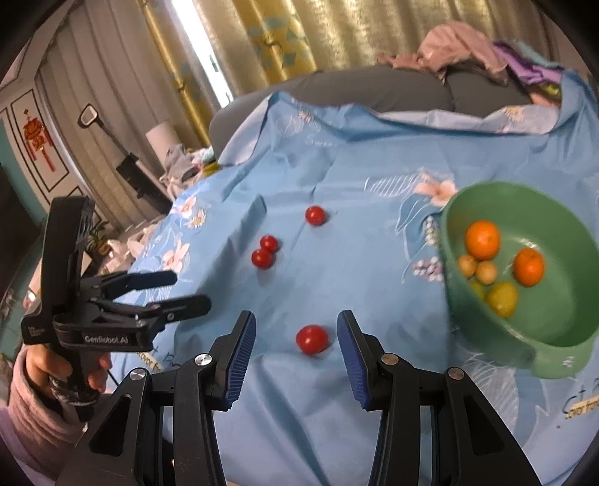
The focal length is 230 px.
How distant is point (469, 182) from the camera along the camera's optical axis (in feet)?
0.939

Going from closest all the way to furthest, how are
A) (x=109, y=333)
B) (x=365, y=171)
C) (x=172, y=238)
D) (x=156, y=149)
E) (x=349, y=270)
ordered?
(x=109, y=333) < (x=349, y=270) < (x=365, y=171) < (x=172, y=238) < (x=156, y=149)

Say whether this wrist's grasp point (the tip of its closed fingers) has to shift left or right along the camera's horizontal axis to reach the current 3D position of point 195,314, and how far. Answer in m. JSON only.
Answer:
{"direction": "left", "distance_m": 0.080}

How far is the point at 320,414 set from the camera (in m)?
0.157

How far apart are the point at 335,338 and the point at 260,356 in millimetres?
75

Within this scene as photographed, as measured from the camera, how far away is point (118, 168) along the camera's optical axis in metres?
1.000

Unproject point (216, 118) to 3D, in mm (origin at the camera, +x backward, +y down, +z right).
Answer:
(-659, -479, -282)

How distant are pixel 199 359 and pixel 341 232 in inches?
10.56

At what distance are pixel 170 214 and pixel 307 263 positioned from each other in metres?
0.397

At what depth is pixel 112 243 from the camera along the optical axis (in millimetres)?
771

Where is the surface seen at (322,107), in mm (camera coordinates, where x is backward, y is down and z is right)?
(-482, -367, 59)

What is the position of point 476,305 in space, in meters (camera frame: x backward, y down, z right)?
(-0.117, 0.032, 0.118)

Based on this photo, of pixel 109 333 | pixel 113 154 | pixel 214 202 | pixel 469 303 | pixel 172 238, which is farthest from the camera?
pixel 113 154

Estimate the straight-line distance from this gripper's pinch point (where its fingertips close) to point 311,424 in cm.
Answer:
10.7

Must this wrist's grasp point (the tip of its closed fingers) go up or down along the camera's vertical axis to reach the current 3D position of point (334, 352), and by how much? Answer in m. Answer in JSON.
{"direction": "down", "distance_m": 0.051}

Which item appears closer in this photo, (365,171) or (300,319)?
(300,319)

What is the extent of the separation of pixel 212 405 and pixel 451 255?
6.77 inches

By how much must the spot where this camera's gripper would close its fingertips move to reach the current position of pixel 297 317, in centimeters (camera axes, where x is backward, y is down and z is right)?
(-11.4, 2.9, -0.2)

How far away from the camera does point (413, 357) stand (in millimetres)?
149

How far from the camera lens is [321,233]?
1.072 feet

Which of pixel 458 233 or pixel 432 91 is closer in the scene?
pixel 458 233

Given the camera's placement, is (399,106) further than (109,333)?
Yes

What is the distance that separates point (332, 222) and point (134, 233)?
2083mm

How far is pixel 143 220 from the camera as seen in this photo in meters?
1.780

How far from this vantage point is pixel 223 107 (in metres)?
0.664

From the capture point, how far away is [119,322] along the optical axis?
0.350 ft

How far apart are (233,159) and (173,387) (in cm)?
72.8
